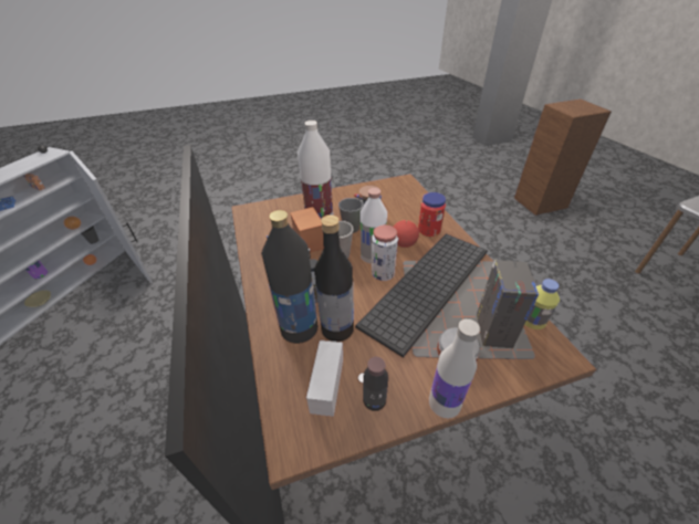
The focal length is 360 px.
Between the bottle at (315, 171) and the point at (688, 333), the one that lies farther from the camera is the point at (688, 333).
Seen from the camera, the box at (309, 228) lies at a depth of 0.97 m.
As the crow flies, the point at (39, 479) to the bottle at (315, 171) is 1.55 m.
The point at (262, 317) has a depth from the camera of 0.85 m.
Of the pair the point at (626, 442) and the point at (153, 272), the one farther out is the point at (153, 272).
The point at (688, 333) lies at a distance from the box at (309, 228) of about 2.00 m.
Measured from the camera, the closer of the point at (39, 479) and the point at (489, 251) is the point at (39, 479).
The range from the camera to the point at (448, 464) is 1.34 m.
